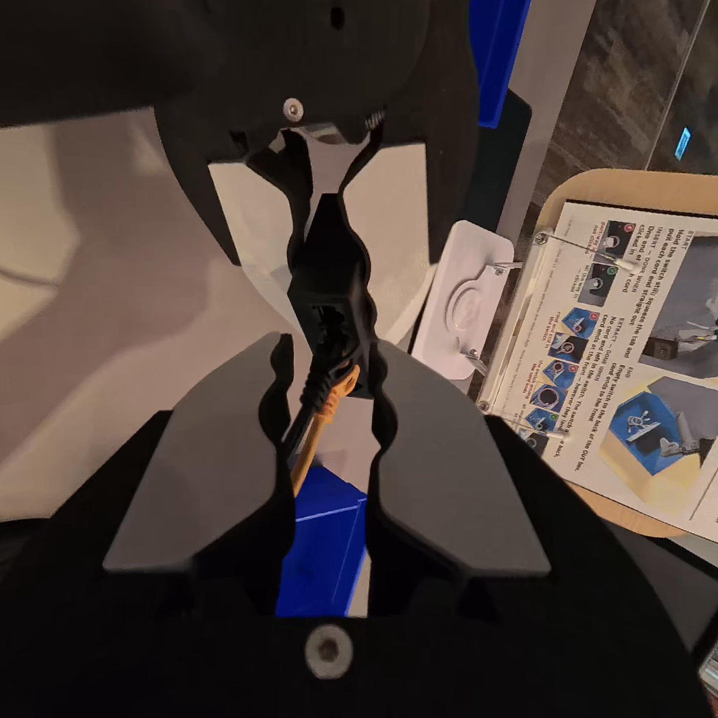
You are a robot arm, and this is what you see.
I'd like to know the distance between pixel [110, 357] and pixel [354, 605]. Use centimetres. Just the number.
Answer:
62.5
Estimate the true distance between pixel [496, 1] and pixel [542, 512]. Use centimetres. Just the number.
Answer:
48.2
I want to know how far pixel [496, 1] is from the camera. Use centimetres. Just the number.
Answer:
38.8
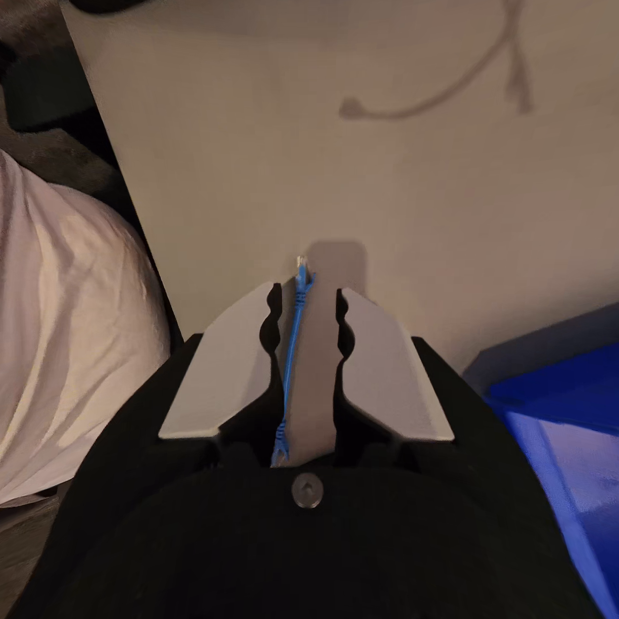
I'd like to know the distance between pixel [27, 474] and pixel [526, 116]. Use centimetres. Just the number.
Answer:
50.3
Estimate the true distance between pixel [91, 430] and pixel [2, 452]. Use centimetres. Just the number.
Answer:
6.5
I want to know how far pixel [585, 496] is from the camera. Use centimetres. Just the number.
Answer:
18.8
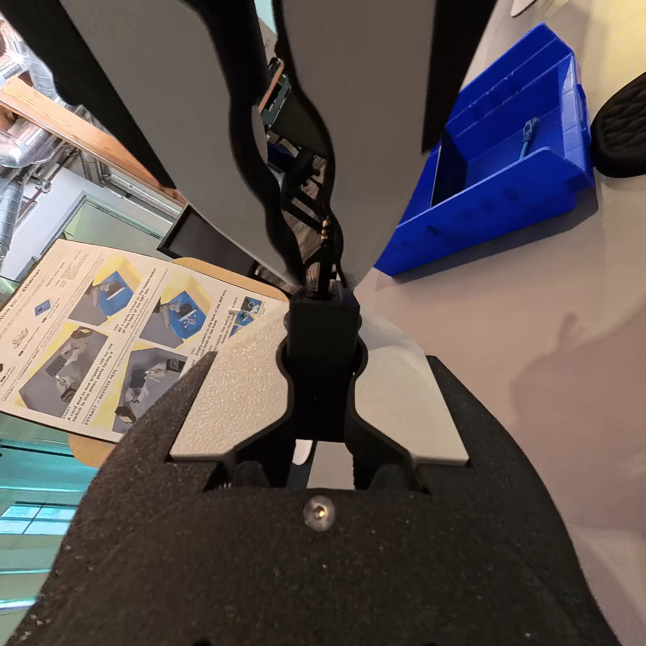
I'd like to know the distance between pixel [624, 101] and pixel [43, 183]. Use centimetres. Just the number.
Answer:
453.2
Estimate the true distance between pixel [187, 215] and pixel [58, 308]. Use centimetres. Just the number.
Answer:
62.8
I want to know how far pixel [43, 183] is from the camera. Use centimetres. Just the number.
Answer:
298.8
